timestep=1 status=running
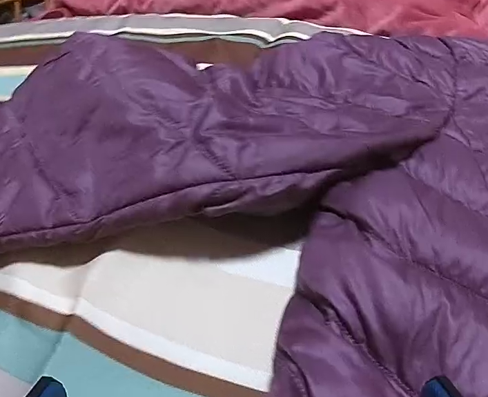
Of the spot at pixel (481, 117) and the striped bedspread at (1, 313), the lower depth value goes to the striped bedspread at (1, 313).
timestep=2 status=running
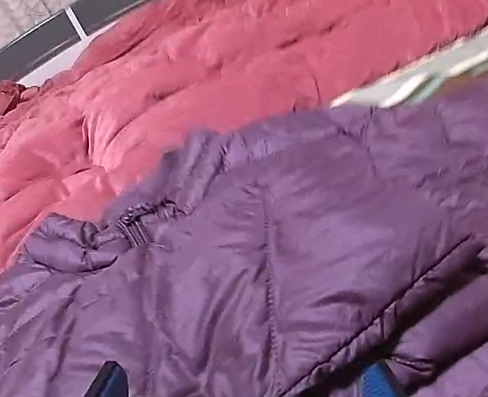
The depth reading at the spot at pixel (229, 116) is fifty-six centimetres.
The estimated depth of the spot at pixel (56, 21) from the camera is one hundred ninety-three centimetres.
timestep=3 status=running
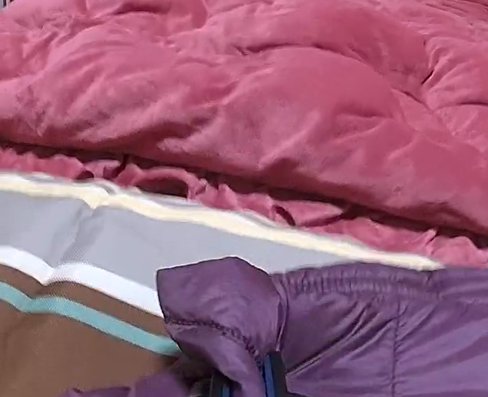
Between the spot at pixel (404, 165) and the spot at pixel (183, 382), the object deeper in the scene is the spot at pixel (404, 165).
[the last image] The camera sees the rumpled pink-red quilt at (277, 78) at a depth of thirty-six centimetres.
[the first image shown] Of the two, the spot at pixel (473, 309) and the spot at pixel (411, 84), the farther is the spot at pixel (411, 84).
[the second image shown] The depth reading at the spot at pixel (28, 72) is one hundred ninety-five centimetres.
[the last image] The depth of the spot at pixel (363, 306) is fourteen centimetres.
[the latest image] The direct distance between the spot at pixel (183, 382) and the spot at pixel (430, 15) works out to ninety-four centimetres.
